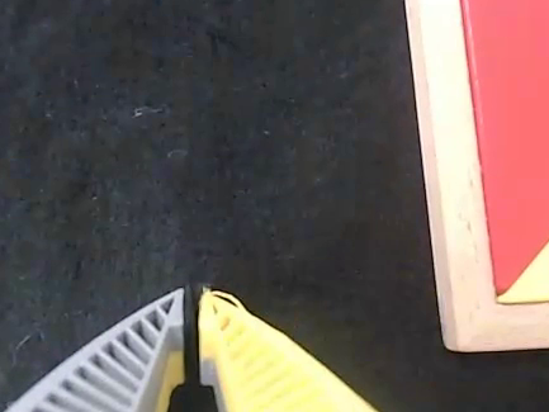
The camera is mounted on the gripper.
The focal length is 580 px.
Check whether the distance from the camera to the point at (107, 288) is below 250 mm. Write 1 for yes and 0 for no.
1
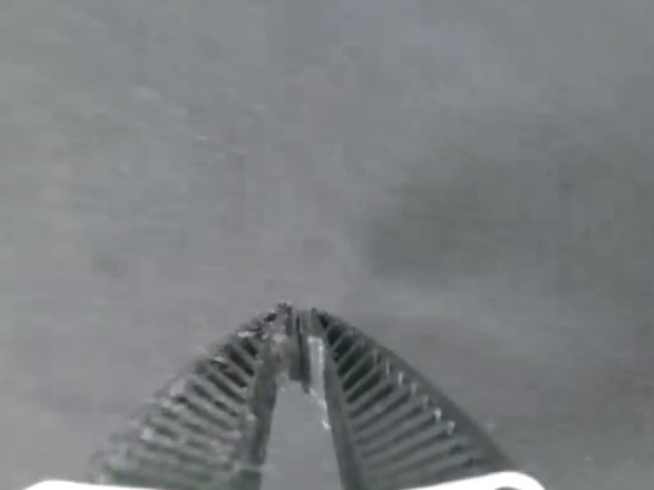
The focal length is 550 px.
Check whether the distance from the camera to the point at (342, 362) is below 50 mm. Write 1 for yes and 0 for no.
0
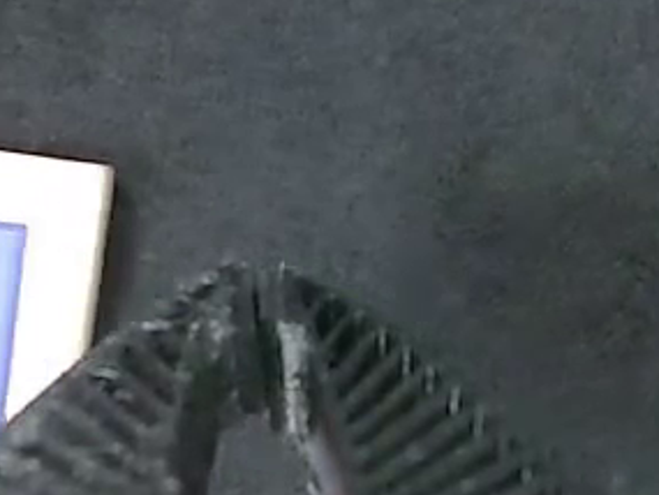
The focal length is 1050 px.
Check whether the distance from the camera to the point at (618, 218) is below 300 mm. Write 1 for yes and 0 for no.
1
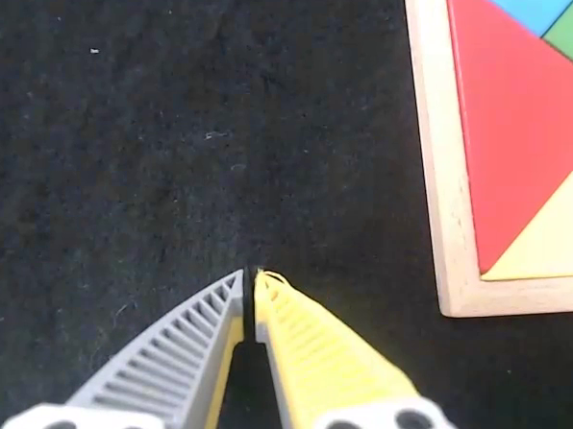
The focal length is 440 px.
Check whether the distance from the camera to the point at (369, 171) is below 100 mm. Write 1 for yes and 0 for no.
0
